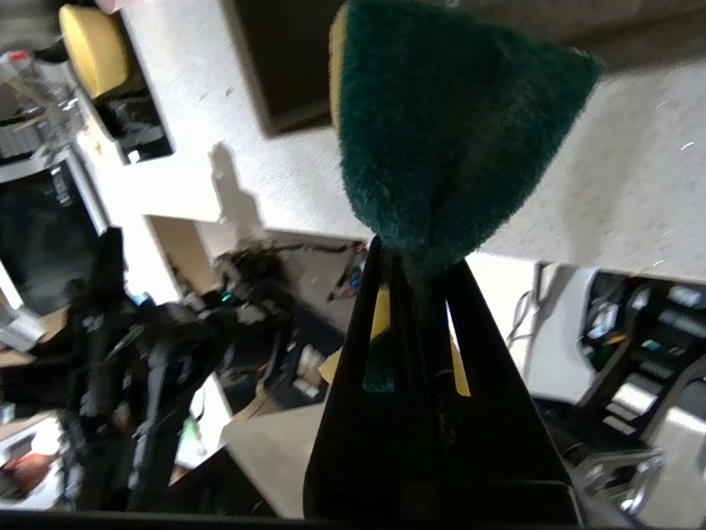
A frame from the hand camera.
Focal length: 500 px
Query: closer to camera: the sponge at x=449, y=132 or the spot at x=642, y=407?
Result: sponge at x=449, y=132
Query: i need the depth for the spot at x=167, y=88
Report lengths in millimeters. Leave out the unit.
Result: 646
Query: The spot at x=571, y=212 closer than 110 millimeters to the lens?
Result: no
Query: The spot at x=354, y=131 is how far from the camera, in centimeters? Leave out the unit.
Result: 9.6
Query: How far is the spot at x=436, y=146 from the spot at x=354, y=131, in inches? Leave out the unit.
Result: 0.6
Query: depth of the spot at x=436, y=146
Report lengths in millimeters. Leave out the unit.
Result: 95
